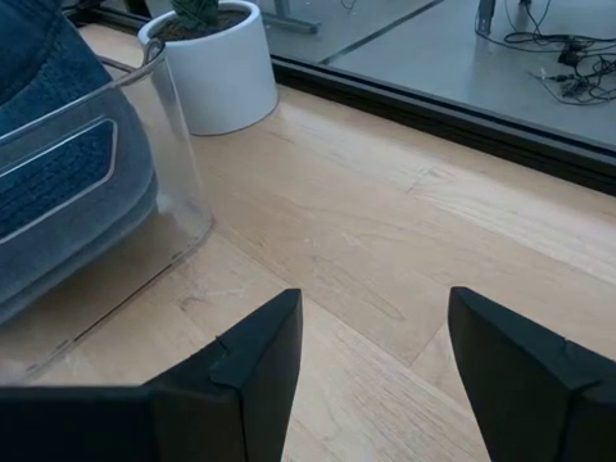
the white pot located at (221, 62) lateral offset from jaws: Left 9.2 cm.
TCP correction for the blue cloth located at (10, 64): Left 17.2 cm, up 6.2 cm.
the white pot located at (221, 62) vertical misalignment, end effector frame: Up 6.7 cm.
fingertip plane to the white pot located at (221, 62): 23.0 cm.
tool tip to the blue cloth located at (10, 64) along axis: 12.7 cm.
